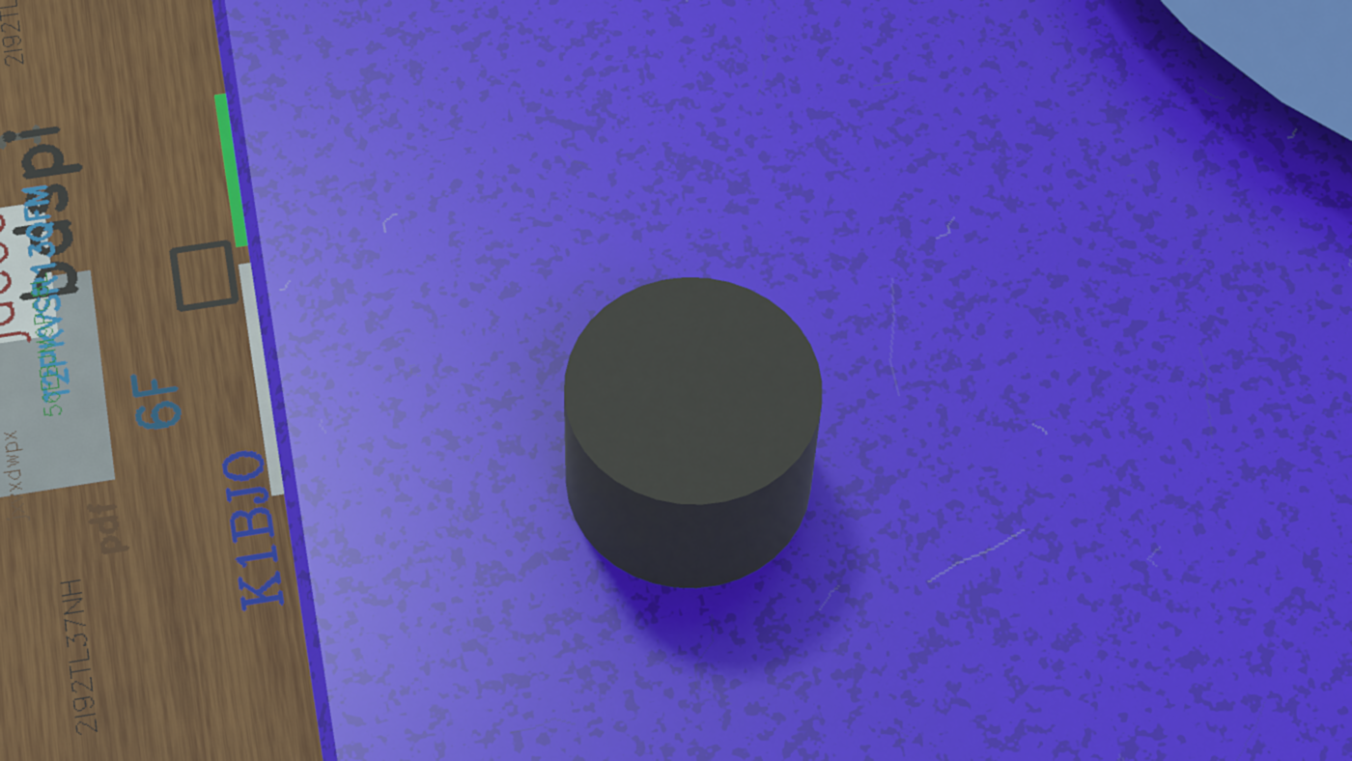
<question>Tell me how far into the scene the cylinder at pixel [690, 431] sits, measured from the camera. No need to be exact.</question>
<answer>Approx. 43 cm.</answer>
<question>distance from camera to the point at [1152, 35]? No need to be exact.</question>
<answer>Approx. 49 cm.</answer>
<question>the depth at the point at [25, 461]? No need to be exact.</question>
<answer>Approx. 151 cm.</answer>
<question>Can you tell how far the point at [797, 357] is from the camera? No need to be exact.</question>
<answer>Approx. 43 cm.</answer>
<question>So how far away from us is the point at [712, 439] in this picture? No need to be exact.</question>
<answer>Approx. 43 cm.</answer>
